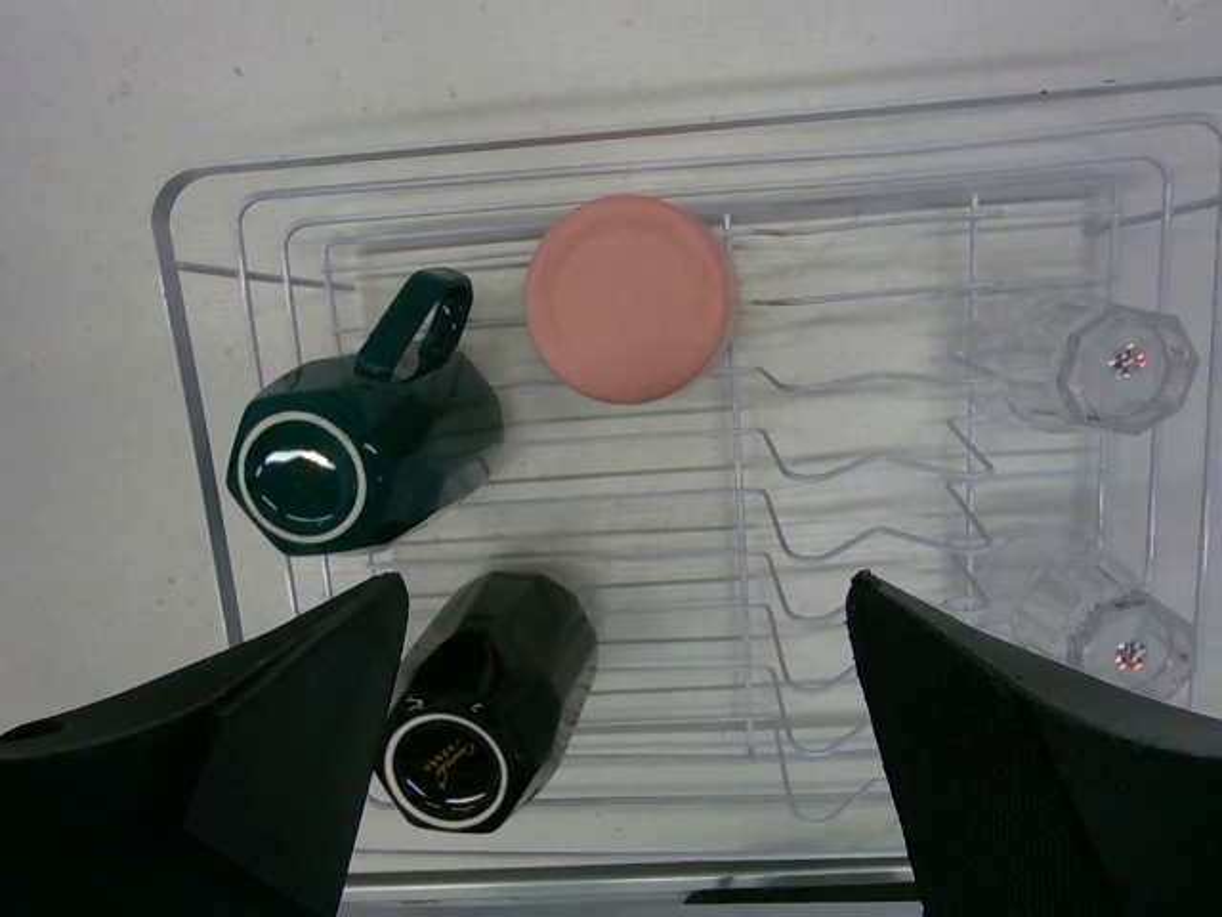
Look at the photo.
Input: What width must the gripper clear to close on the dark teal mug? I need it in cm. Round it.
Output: About 7 cm.
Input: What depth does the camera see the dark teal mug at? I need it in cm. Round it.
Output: About 25 cm.
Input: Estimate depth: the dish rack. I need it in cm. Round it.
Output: About 39 cm.
